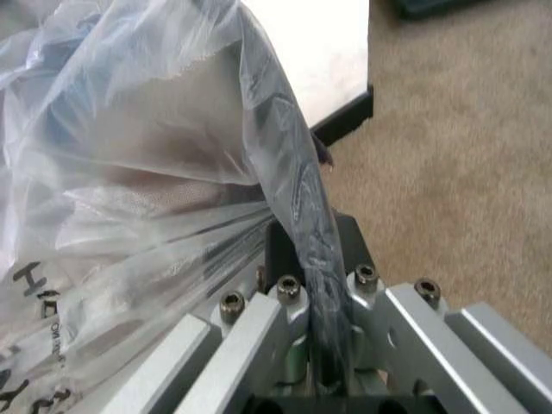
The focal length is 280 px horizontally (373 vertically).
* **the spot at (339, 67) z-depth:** 49.5cm
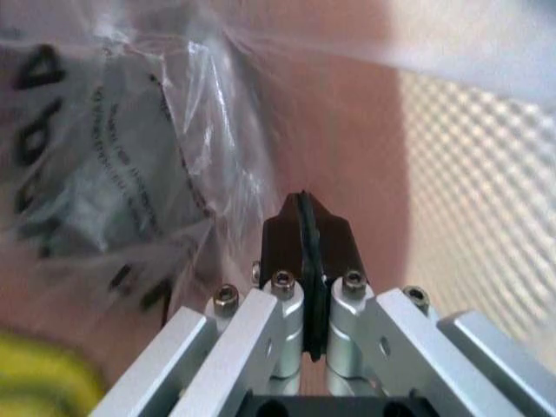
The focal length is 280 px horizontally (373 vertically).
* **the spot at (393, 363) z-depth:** 7.1cm
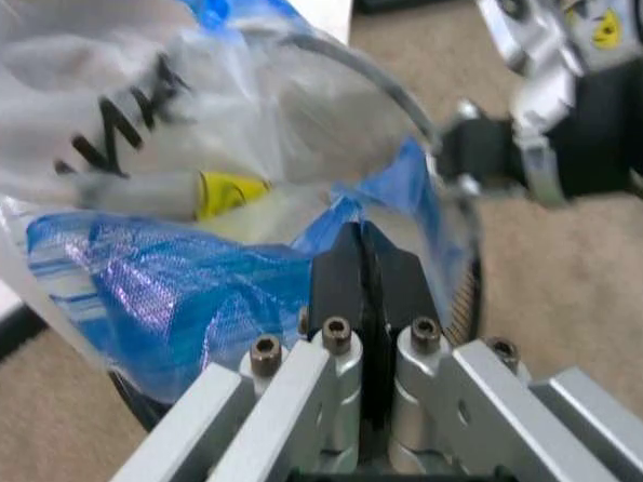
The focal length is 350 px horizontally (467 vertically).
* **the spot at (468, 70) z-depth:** 88.9cm
